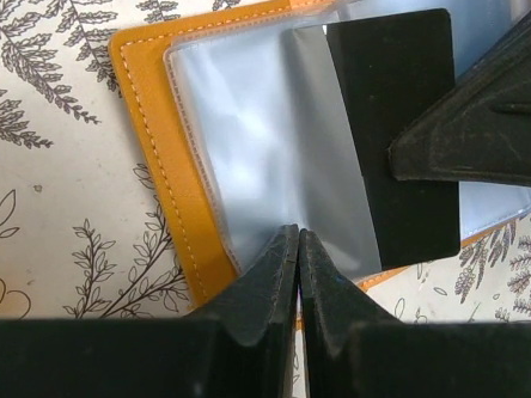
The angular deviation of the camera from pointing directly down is 26 degrees.
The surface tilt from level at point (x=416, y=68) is 23 degrees.
